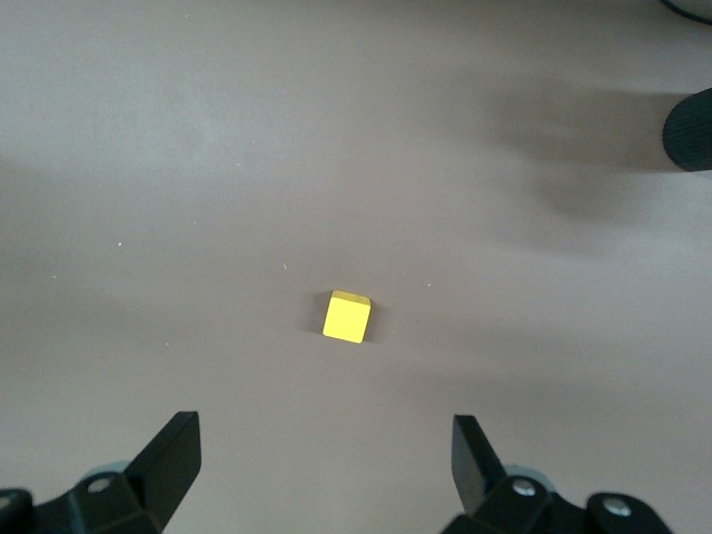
Along the tool's pointing axis, how far past the tip is the yellow block at <347, 316>?
0.366 m
Hey, is the hand aimed at the yellow block at <347, 316> to within about 0.02 m?
no
